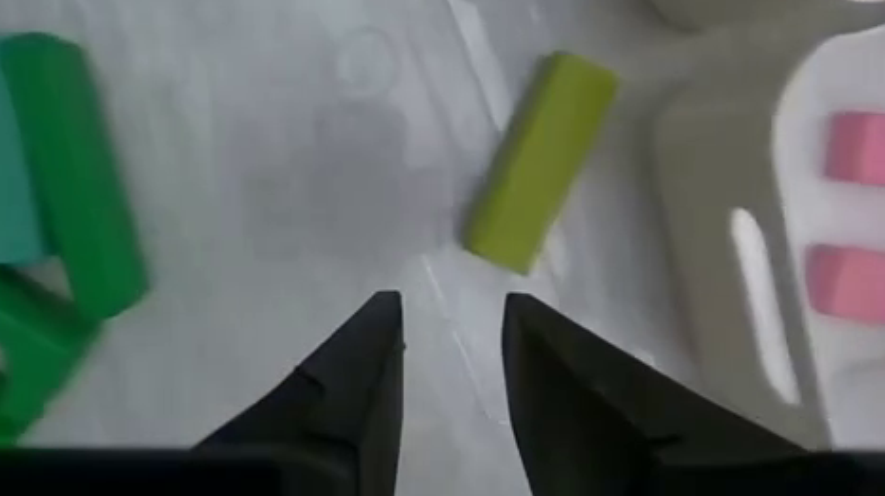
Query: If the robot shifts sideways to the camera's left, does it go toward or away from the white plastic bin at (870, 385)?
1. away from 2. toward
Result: 1
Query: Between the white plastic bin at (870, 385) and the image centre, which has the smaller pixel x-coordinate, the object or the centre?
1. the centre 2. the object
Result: 1
